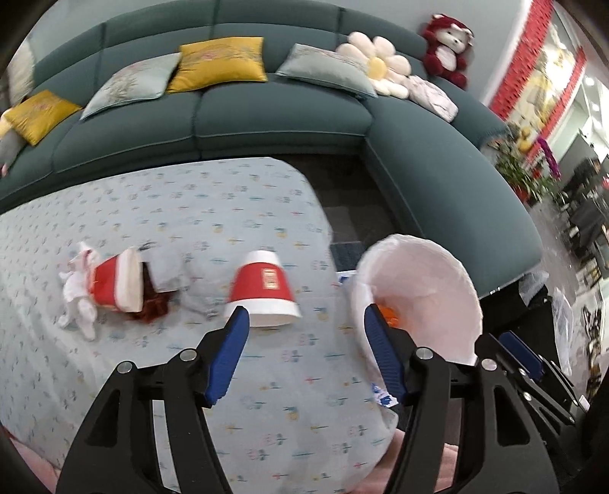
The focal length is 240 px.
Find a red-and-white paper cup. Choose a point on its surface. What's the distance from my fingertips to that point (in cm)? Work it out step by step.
Where the fingertips would meet: at (304, 308), depth ≈ 13.1 cm
Red-and-white paper cup: at (261, 288), depth ≈ 25.6 cm
Ahead = object depth - fingertip depth = 25.6 - 13.1 = 12.5 cm
Right of the fingertips ≈ -4.9 cm
Down from the fingertips ≈ 1.2 cm
Distance = sqrt(ahead^2 + right^2 + down^2) = sqrt(12.5^2 + (-4.9)^2 + 1.2^2) = 13.5 cm
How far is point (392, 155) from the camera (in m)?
0.737
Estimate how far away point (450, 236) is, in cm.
54.9
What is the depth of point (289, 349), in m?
0.261
